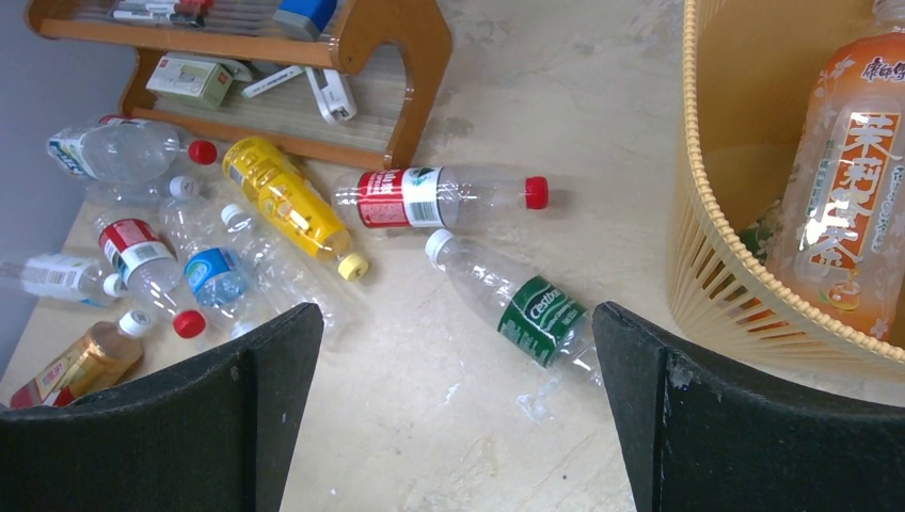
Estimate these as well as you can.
For the orange bottle at 837,251 to come early in a sideways sweep across the picture, which side should the sweep start on, right or left?
(a) right (b) left
a
Suppose the picture is rotated 270 degrees clockwise. Is the orange bottle at 837,251 then in the top or bottom half?
(a) top (b) bottom
a
